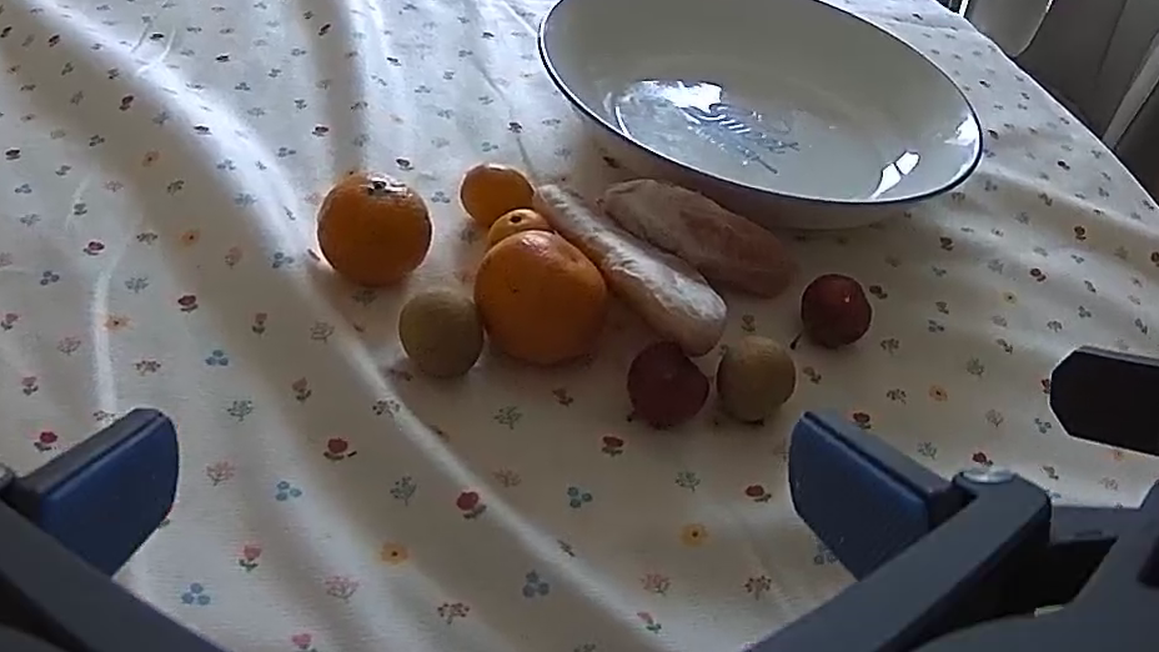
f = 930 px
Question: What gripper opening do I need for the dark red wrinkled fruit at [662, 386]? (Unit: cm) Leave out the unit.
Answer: 2.6

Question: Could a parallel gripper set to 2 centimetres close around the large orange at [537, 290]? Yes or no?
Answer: no

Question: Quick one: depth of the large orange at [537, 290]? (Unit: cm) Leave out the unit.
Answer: 28.4

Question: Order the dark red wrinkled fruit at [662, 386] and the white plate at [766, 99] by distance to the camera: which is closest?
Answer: dark red wrinkled fruit

